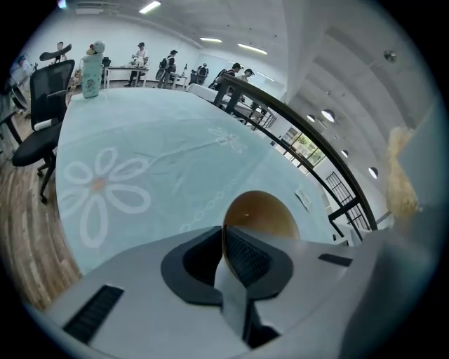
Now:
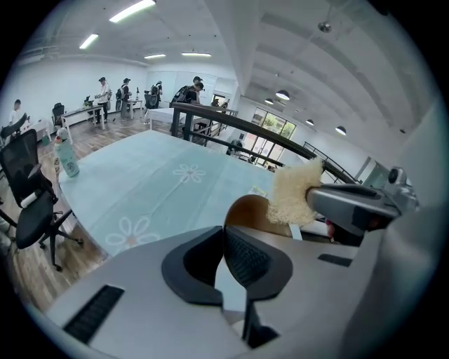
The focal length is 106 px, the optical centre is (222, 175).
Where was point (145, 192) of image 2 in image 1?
[162, 131]
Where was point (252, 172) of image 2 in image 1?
[296, 172]
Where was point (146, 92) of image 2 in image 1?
[193, 71]
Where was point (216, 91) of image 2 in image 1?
hidden
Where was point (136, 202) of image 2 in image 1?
[142, 137]
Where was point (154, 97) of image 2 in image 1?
[201, 77]
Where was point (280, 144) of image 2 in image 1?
[327, 155]
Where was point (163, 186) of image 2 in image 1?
[191, 135]
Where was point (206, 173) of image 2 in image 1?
[248, 148]
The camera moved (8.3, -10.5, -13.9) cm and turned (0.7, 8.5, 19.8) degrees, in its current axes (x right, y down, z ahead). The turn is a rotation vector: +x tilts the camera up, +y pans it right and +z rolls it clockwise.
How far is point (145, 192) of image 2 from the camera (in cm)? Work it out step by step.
Same point in image 1: (162, 131)
Lens distortion: too large to triangulate
Depth ~ 34.0 cm
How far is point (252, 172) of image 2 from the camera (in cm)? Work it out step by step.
Same point in image 1: (296, 172)
Lens distortion: too large to triangulate
Depth ~ 68.1 cm
